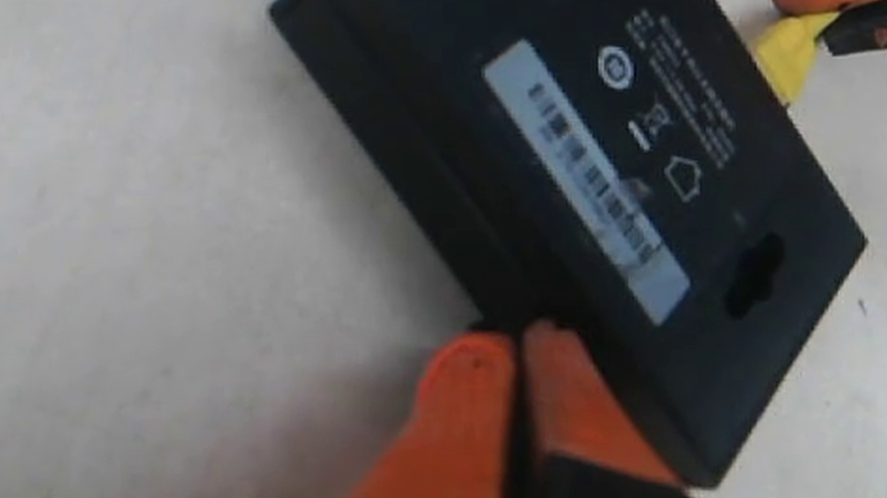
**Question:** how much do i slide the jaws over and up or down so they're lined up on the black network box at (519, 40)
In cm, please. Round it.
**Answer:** left 0, up 4

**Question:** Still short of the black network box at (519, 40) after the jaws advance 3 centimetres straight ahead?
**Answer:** No

